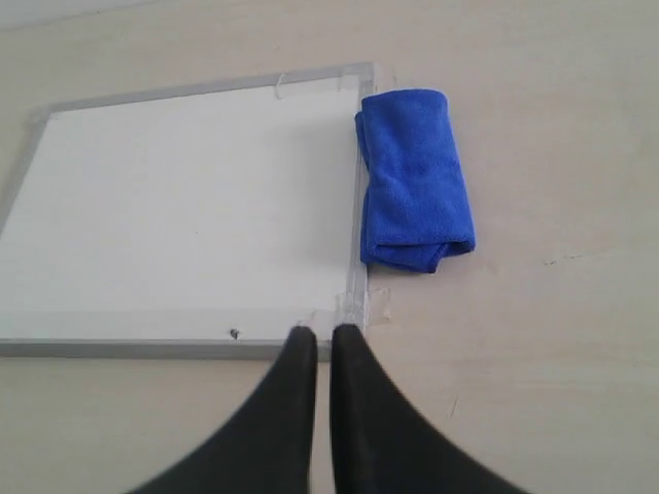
### Checking: how far is the blue cloth at pixel (414, 178) from the spot at pixel (311, 77)? A rough figure will do.
20 cm.

### I'd like the distance from the camera to the blue cloth at pixel (414, 178). A rough figure will do.
42 cm.

### How far away from the viewer does the spot at pixel (276, 181) sit? A rough figure will do.
49 cm.

### What's the as-the-crow-flies distance from the spot at pixel (276, 181) to the spot at pixel (549, 202)? A rough figure will do.
24 cm.

### Straight-line distance, the spot at pixel (472, 346) to the spot at pixel (73, 386)? A rough figure will do.
33 cm.

### Tell me the distance from the viewpoint to the spot at pixel (311, 77). A rough figure will do.
54 cm.

### From where this photo was taken, how far away is the spot at pixel (543, 408)? A rough figure will do.
34 cm.

### distance from camera to the spot at pixel (549, 202)? A rough figure will do.
41 cm.

